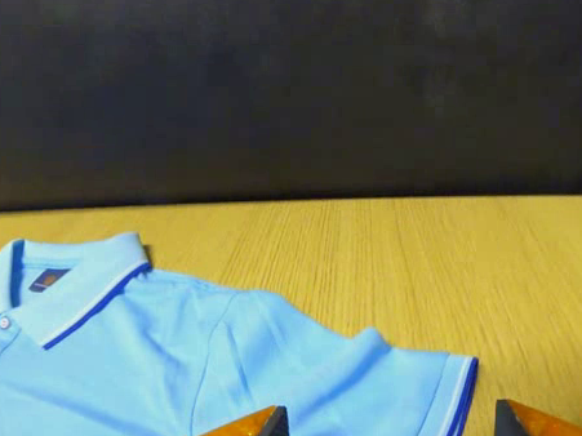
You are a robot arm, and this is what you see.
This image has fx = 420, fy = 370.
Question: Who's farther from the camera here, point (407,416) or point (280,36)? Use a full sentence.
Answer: Of point (407,416) and point (280,36), the one farther from the camera is point (280,36).

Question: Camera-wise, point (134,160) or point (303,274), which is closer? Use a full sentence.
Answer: Of point (303,274) and point (134,160), the one nearer the lens is point (303,274).

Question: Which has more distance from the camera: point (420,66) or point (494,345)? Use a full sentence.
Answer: Between point (494,345) and point (420,66), the one lying at greater depth is point (420,66).

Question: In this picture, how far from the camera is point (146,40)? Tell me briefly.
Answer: Looking through the camera, point (146,40) is about 28.7 cm away.

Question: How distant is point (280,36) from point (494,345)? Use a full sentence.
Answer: A straight line from point (494,345) to point (280,36) would be 27.2 cm long.

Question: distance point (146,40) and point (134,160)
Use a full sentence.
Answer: The vector from point (146,40) to point (134,160) has a length of 12.2 cm.

